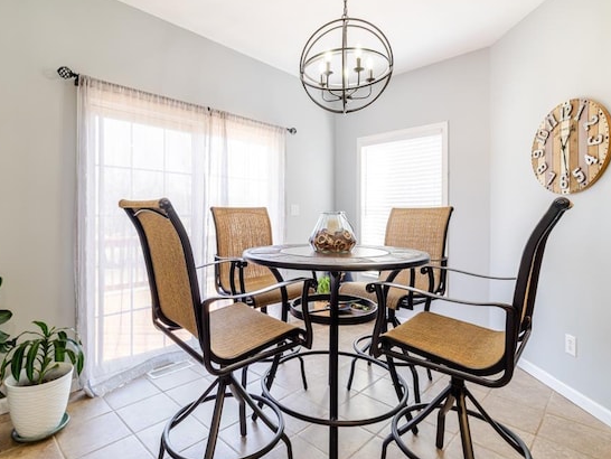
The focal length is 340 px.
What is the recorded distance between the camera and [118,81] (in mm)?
2233

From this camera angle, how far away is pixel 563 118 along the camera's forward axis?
2254mm

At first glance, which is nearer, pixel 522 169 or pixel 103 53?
pixel 103 53

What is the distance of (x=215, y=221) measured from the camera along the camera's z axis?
2.35 m

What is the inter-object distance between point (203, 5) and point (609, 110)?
2.64 m

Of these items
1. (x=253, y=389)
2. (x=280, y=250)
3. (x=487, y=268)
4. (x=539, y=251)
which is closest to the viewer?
(x=539, y=251)

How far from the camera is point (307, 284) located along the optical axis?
1.44 m

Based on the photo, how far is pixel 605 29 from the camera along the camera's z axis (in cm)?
198

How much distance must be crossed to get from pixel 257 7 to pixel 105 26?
3.47 ft

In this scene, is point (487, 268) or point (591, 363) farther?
point (487, 268)

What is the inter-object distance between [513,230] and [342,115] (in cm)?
226

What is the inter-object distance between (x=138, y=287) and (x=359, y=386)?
1.67 metres

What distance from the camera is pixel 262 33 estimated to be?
8.93 ft

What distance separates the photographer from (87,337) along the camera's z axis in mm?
2110

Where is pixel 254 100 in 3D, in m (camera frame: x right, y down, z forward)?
(-0.50, -1.25, 3.18)

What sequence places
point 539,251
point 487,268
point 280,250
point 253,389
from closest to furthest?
1. point 539,251
2. point 280,250
3. point 253,389
4. point 487,268

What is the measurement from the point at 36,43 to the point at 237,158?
5.11ft

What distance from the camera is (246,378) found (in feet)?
7.31

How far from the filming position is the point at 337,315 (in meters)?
1.54

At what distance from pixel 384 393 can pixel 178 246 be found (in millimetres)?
1714

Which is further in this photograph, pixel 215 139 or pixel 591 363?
pixel 215 139

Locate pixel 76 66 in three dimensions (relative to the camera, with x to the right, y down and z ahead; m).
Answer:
(-1.47, -1.04, 2.05)

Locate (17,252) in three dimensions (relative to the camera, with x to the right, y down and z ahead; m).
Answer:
(-1.68, 0.13, 1.87)
